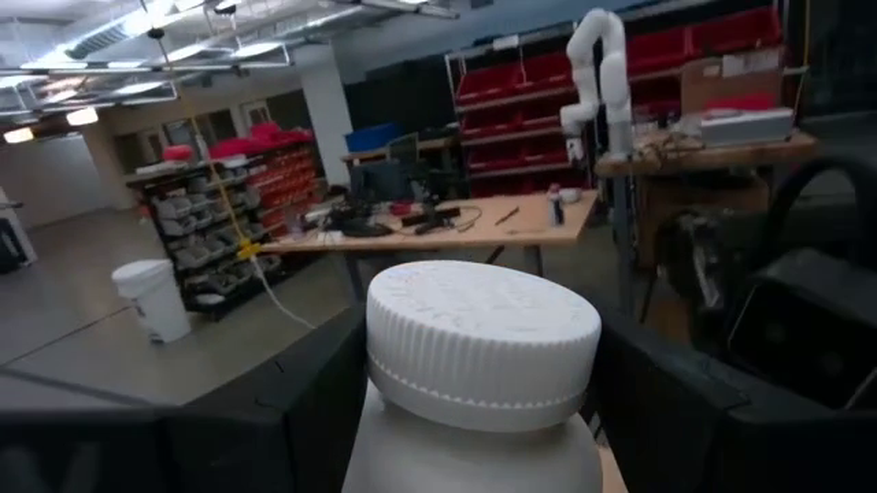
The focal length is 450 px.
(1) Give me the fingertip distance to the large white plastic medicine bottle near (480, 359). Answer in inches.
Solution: Approximately 1.4 in.
